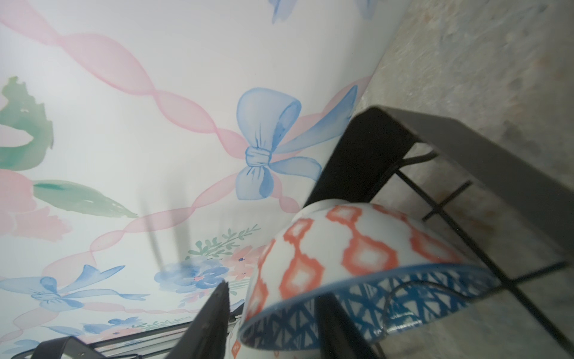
- Please give the three-axis offset from the jaws to the flowered bowl at (355, 251).
- Roughly 30 mm right, 37 mm up and 11 mm back.
